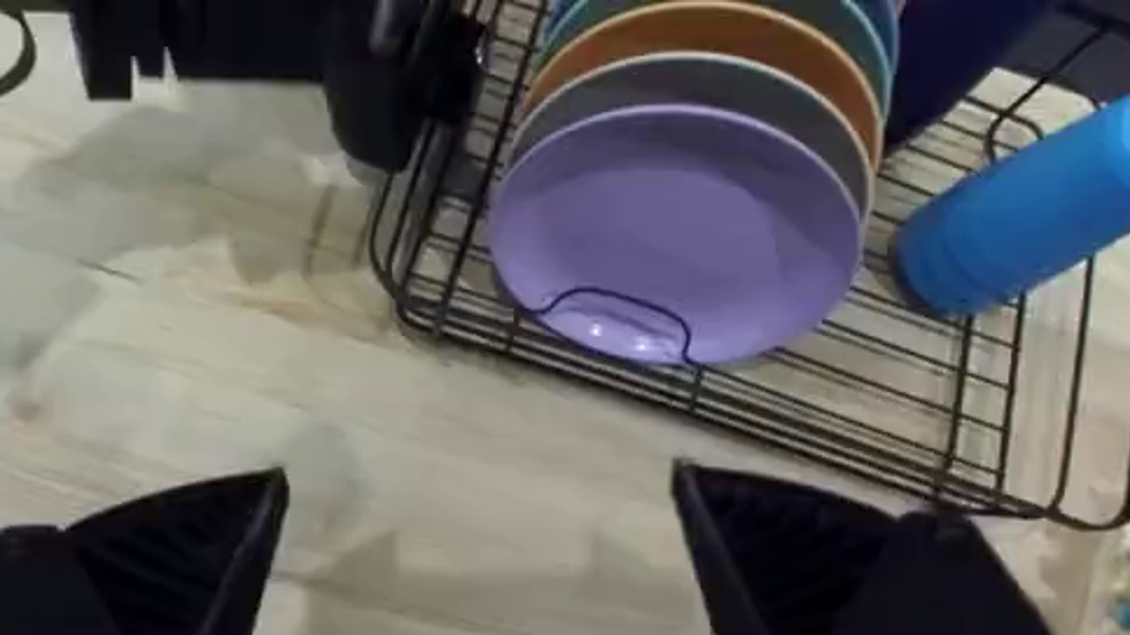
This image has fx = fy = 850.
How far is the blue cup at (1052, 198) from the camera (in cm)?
43.5
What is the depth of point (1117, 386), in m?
0.543
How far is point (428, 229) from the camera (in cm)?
49.0
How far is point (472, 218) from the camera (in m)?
0.494
